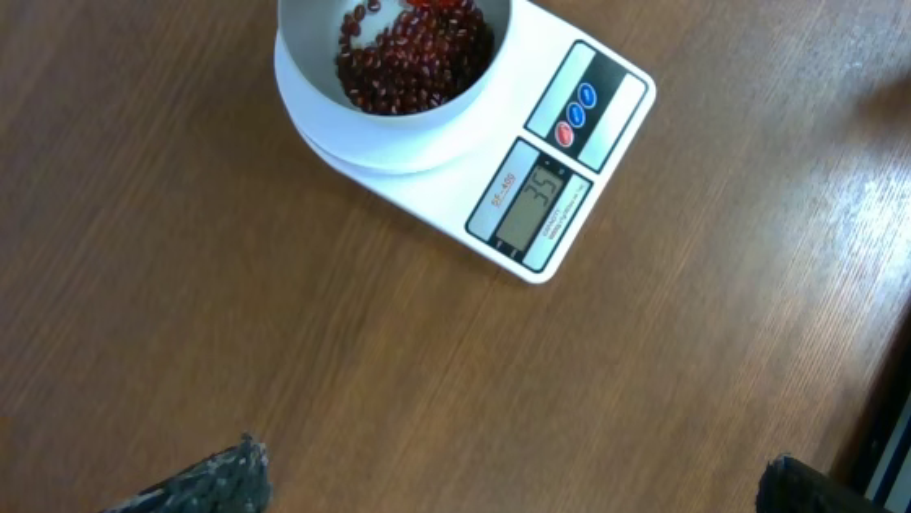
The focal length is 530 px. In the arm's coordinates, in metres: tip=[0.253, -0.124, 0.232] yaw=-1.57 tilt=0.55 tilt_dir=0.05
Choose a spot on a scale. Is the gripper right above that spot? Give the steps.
Scale: at (500, 173)
Going straight down, the gripper lands at: (531, 381)
Gap right in the image ≈ -0.020 m
Gap up in the image ≈ 0.128 m
Image right, in the arm's axes = (cos(yaw), sin(yaw)) = (cos(-1.57), sin(-1.57)) = (0.001, -1.000)
Image up, in the arm's axes = (-sin(yaw), cos(yaw)) = (1.000, 0.001)
Move = gap right * image right + gap up * image up = -0.020 * (0.001, -1.000) + 0.128 * (1.000, 0.001) = (0.128, 0.020) m
Target = tip + move = (0.253, -0.124) + (0.128, 0.020) = (0.381, -0.104) m
Distance to move = sqrt(0.128^2 + 0.020^2) = 0.130 m
Lined up (within 0.02 m)? 0.130 >= 0.02, so no
